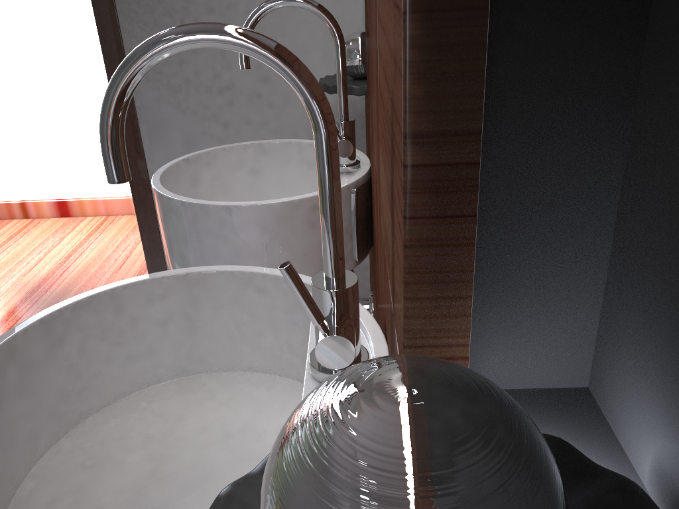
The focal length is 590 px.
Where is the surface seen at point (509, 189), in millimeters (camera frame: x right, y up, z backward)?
(91, 35, -315)

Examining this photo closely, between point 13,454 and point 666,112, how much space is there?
2.19 feet

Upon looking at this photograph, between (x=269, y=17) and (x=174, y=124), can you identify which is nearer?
(x=269, y=17)

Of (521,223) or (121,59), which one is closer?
(521,223)

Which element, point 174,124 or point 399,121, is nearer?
point 399,121

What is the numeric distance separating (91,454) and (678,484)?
23.9 inches

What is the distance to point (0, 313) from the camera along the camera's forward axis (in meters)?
2.41

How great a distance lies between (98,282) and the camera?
2629 millimetres

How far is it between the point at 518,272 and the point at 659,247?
0.08 metres

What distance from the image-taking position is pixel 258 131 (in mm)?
1574

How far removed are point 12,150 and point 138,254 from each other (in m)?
1.07

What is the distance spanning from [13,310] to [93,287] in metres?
0.32

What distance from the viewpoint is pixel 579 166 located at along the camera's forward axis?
309 mm

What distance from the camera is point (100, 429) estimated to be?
707 mm

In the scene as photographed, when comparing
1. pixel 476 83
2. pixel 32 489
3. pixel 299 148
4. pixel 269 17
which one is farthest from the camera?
pixel 269 17

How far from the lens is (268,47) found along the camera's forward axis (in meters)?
0.43

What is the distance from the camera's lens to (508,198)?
0.32 metres

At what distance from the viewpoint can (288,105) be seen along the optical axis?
5.06 feet

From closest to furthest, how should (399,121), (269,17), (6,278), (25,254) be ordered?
(399,121) < (269,17) < (6,278) < (25,254)

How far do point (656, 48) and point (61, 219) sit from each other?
11.6ft

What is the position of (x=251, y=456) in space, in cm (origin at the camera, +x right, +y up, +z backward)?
(-10, -23, -66)

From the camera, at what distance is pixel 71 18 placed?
2946 millimetres

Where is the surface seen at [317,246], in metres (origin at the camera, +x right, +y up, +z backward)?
(-0.04, 0.01, -1.01)
